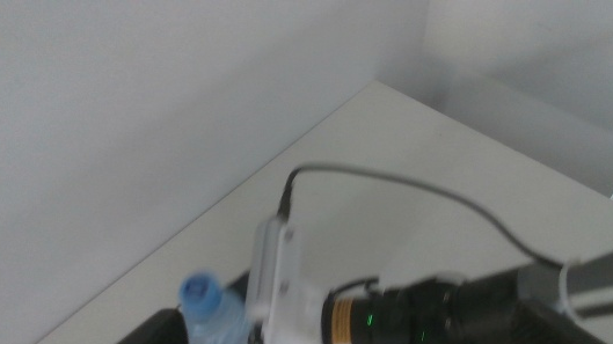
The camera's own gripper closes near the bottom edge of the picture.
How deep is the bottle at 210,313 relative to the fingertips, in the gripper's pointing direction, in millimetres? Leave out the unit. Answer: 261
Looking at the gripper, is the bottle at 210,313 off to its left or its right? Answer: left
